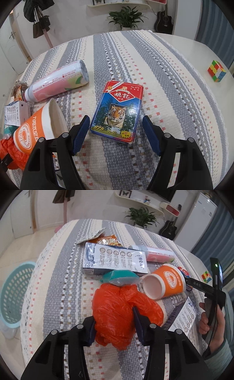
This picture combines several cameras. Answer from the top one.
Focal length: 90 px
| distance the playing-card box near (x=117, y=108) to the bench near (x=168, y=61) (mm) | 197 |
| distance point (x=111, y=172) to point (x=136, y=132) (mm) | 68 |
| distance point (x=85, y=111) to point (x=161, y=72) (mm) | 176 |
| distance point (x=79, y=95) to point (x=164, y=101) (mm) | 158 |
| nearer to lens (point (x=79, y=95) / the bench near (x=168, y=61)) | point (x=79, y=95) |
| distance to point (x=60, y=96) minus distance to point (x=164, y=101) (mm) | 22 |
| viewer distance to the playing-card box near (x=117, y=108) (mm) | 120 |
